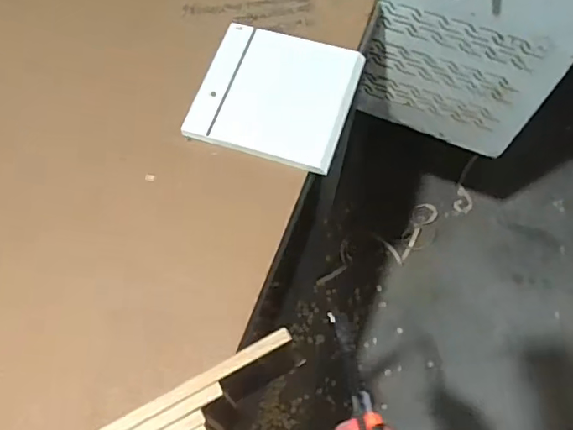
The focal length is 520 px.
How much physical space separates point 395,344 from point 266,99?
921mm

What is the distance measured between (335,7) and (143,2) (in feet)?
0.977

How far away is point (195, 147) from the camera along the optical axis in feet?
2.202

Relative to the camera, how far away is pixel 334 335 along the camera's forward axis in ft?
4.572

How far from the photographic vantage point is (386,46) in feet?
2.870

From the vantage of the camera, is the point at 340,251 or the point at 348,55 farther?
the point at 340,251

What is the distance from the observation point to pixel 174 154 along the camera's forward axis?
66.9 centimetres

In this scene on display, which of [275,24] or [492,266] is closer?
[275,24]

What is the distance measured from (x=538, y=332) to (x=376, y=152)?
68.6cm

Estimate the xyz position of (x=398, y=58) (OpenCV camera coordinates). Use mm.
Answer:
(188, -264, 889)

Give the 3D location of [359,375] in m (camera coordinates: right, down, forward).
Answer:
(0.188, 0.417, 1.361)

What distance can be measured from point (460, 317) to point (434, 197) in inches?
13.89

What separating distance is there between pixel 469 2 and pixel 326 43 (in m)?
0.207

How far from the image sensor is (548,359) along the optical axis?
147.9cm

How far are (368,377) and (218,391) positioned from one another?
3.287 ft

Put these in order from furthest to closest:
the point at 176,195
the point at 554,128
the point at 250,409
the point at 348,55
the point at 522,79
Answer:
the point at 554,128, the point at 250,409, the point at 522,79, the point at 348,55, the point at 176,195

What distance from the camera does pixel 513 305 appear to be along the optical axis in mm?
1499

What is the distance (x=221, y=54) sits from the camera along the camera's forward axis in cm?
71.6

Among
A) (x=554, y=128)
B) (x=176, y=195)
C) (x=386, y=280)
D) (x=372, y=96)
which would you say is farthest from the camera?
(x=554, y=128)

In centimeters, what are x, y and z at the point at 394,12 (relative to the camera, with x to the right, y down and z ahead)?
(16.5, -31.0, 80.5)

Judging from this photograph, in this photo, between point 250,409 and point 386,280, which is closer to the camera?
point 250,409

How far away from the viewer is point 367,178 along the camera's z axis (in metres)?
1.623

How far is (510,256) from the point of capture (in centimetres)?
152.8
